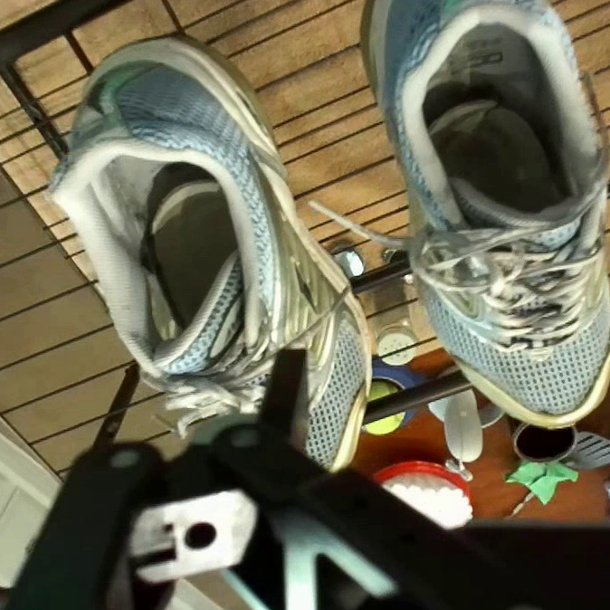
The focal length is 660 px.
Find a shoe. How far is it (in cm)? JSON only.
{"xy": [472, 71], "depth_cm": 29.9}
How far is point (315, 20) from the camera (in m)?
0.60
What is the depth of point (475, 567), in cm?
7.6
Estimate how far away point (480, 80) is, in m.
0.30
